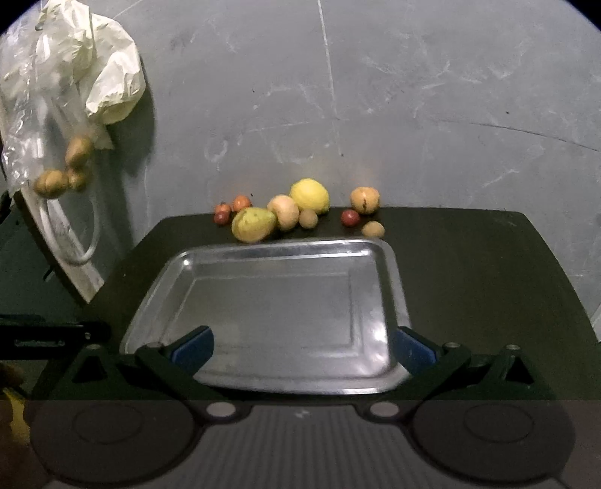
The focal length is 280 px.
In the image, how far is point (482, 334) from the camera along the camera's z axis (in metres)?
0.242

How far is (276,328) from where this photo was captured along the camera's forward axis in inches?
11.14

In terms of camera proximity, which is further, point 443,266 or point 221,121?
point 221,121

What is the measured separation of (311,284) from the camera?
0.330 m

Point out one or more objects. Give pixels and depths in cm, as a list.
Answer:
- empty metal tray (285, 249): 36.6 cm
- peach-coloured fruit (284, 211): 38.8 cm
- dark table (469, 271): 31.5 cm
- pale bag (112, 87): 30.7 cm
- yellow lemon (309, 196): 40.5 cm
- green-yellow mango (252, 224): 36.8 cm

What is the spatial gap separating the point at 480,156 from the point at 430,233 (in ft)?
0.500

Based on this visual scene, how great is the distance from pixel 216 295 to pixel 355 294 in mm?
169

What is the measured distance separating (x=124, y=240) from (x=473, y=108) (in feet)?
2.651

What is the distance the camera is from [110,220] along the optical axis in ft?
1.934

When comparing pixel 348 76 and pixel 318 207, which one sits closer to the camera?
pixel 348 76

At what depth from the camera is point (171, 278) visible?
36.0cm

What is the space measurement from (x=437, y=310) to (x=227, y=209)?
375mm

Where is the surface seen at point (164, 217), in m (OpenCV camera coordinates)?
(-0.308, -0.096, 0.541)

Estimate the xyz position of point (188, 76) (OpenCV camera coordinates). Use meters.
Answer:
(-0.193, -0.302, 0.348)

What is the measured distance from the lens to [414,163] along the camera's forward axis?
384 mm

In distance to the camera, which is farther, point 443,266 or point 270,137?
point 270,137

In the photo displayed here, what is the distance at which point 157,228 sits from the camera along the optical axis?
0.504 metres

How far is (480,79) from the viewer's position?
273 millimetres
